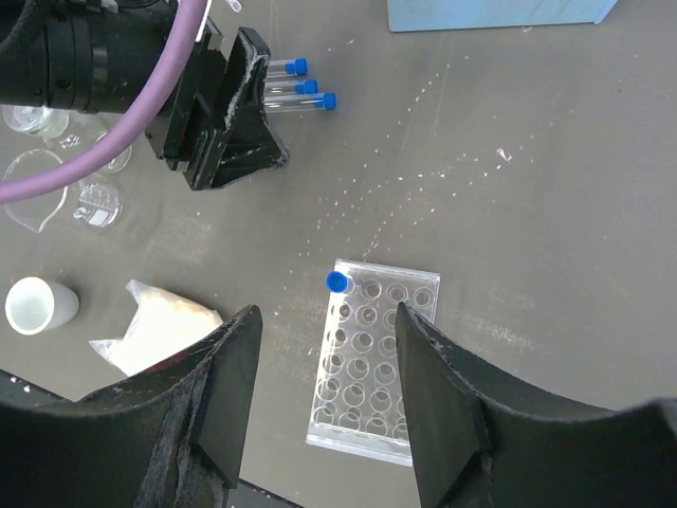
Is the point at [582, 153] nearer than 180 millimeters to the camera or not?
No.
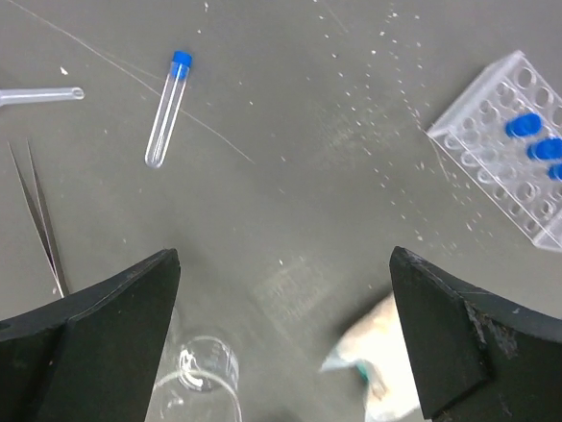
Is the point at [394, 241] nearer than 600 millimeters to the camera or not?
Yes.
